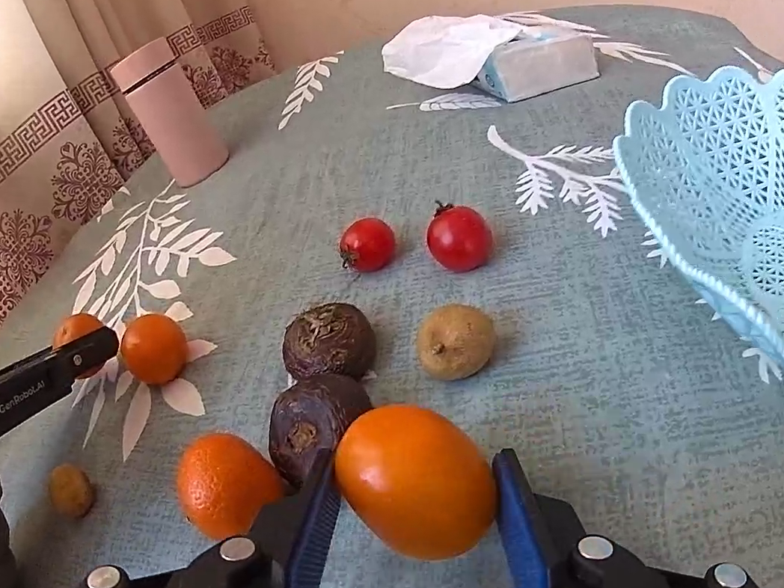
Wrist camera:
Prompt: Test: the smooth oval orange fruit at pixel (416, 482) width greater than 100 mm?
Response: no

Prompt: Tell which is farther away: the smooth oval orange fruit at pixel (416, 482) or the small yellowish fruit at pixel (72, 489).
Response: the small yellowish fruit

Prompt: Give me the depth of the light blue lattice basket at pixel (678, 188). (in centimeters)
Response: 16.4 cm

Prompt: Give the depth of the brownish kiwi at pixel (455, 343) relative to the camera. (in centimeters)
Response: 15.7 cm

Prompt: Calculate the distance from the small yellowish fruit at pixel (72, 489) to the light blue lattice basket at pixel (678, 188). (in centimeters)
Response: 30.5 cm

